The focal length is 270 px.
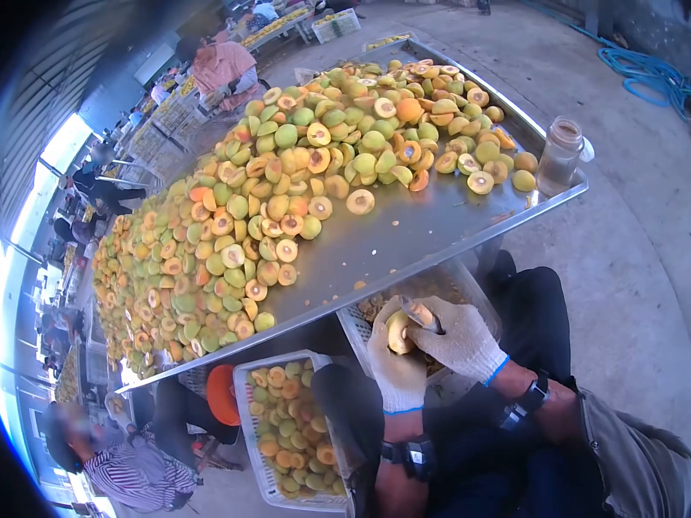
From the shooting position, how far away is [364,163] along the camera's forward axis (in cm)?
63.0

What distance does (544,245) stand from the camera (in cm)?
82.0

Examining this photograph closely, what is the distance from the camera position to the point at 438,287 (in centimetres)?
86.0

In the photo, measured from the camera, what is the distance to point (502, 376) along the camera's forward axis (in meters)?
0.273

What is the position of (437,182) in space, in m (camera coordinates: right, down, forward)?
(0.234, -0.200, 0.638)

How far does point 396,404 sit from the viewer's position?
324 mm

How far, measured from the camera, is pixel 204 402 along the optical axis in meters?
1.031

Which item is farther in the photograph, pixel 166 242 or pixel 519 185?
pixel 166 242

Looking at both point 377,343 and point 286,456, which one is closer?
point 377,343

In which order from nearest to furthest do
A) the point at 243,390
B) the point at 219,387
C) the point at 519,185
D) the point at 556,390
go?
the point at 556,390 < the point at 519,185 < the point at 243,390 < the point at 219,387

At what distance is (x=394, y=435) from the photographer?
32.1 cm

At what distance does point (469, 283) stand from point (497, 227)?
219 millimetres

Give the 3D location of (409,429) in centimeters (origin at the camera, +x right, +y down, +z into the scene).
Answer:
(8.6, 24.8, 32.0)

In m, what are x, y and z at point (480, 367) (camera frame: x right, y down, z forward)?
(0.169, 0.140, 0.287)

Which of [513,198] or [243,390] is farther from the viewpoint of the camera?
[243,390]

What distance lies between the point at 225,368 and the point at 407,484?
35.12 inches

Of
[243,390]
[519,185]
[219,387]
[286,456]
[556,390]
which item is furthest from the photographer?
[219,387]

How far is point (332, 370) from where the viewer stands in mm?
532

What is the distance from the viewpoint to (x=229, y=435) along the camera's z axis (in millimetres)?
1008

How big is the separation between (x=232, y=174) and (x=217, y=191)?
63 mm

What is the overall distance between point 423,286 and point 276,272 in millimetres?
502

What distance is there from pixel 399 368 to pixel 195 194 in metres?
0.691

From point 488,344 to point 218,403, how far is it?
3.474ft
